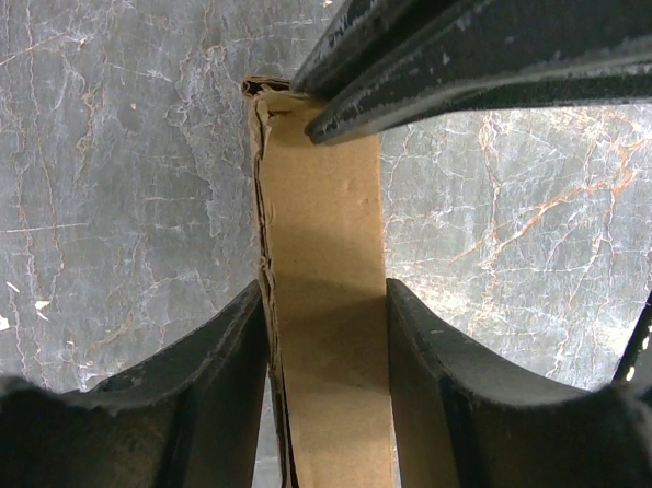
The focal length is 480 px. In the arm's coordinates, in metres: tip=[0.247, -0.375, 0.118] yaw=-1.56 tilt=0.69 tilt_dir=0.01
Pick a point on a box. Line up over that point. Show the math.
Box: at (326, 217)
Going straight down, the gripper lands at: (325, 288)
Offset right in the image ≈ 0.000 m
Offset up in the image ≈ 0.027 m
Image right, in the arm's axes = (cos(yaw), sin(yaw)) = (cos(-1.56), sin(-1.56)) = (0.011, -1.000)
Image up, in the arm's axes = (-sin(yaw), cos(yaw)) = (1.000, 0.011)
Move = offset right × image right + offset up × image up = 0.000 × (0.011, -1.000) + 0.027 × (1.000, 0.011) = (0.027, 0.000) m
Goal = tip + move = (0.247, -0.375) + (0.027, 0.000) = (0.274, -0.375) m
Distance to move = √(0.027² + 0.000²) = 0.027 m
Lined up already (within 0.02 m)? 0.027 ≥ 0.02, so no
